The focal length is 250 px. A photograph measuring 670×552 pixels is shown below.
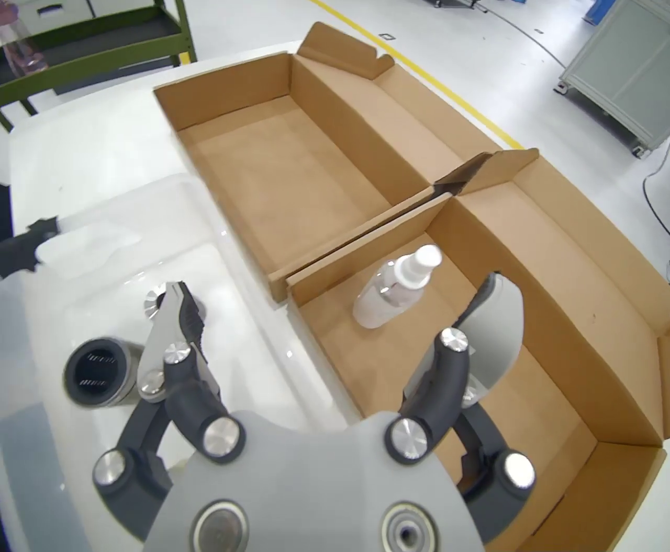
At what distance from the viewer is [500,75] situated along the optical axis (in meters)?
1.772

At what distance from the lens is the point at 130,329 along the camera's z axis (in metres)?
0.252

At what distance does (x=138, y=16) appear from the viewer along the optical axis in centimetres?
86.0

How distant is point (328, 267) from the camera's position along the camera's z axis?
0.235 metres

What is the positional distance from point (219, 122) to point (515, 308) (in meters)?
0.447

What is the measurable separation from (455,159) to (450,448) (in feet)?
1.327

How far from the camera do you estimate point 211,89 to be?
35.0 cm

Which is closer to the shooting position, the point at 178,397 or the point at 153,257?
the point at 178,397

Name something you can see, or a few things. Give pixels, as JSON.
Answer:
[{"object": "black ring-shaped bearing", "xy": [96, 371]}, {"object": "small clear spray bottle", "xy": [391, 296]}]

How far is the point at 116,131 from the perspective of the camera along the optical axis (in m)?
0.362

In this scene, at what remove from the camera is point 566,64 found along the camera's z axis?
6.770 feet

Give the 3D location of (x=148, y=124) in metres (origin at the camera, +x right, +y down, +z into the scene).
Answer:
(-0.278, -0.217, 0.374)

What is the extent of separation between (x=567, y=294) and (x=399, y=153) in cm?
24.0

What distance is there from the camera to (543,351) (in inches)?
10.20

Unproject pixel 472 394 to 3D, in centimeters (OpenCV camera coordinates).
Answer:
(4.8, 4.4, 8.1)

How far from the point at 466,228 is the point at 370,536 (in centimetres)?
29.3

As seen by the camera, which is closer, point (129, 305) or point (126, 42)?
point (129, 305)

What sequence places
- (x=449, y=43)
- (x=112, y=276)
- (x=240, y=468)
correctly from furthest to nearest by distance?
(x=449, y=43), (x=112, y=276), (x=240, y=468)
